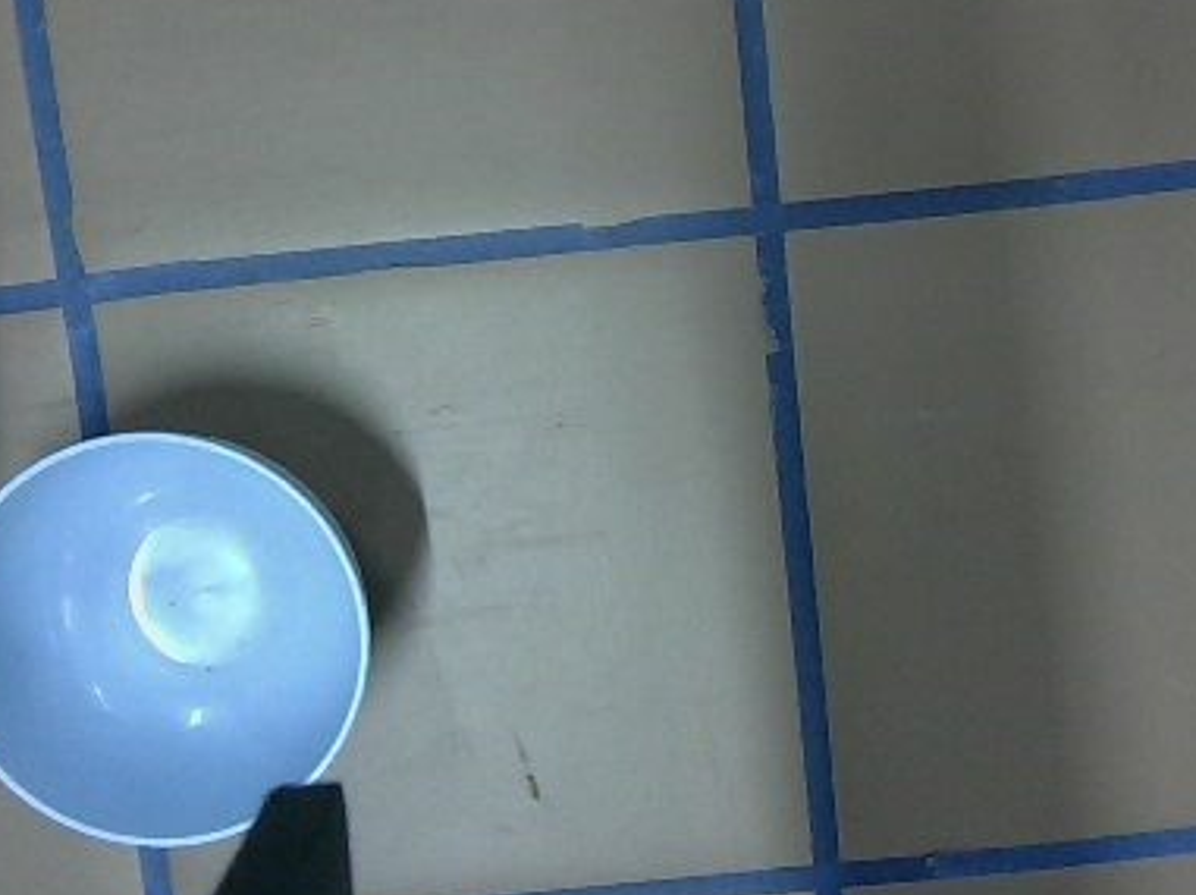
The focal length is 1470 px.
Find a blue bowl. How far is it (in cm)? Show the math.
Pixel: (155, 623)
Edges: (155, 434), (155, 843)
Size in the image = 843 − 434 = 409 px
Actual size ≈ 13.6 cm
Depth = focal length × actual size / size in the image = 1470 × 13.6 / 409 = 48.9 cm
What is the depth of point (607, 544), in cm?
53.4
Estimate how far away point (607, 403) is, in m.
0.525
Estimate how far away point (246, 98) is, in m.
0.508
